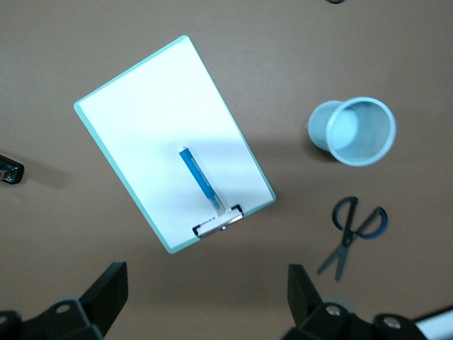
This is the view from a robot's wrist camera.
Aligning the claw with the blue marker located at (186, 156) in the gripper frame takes 5.5 cm left and 5.1 cm up.
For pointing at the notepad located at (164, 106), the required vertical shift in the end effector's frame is up.
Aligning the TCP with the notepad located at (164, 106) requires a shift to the left.
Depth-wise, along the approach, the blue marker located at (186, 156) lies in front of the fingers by 29.5 cm.
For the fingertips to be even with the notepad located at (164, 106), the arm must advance 30.3 cm.
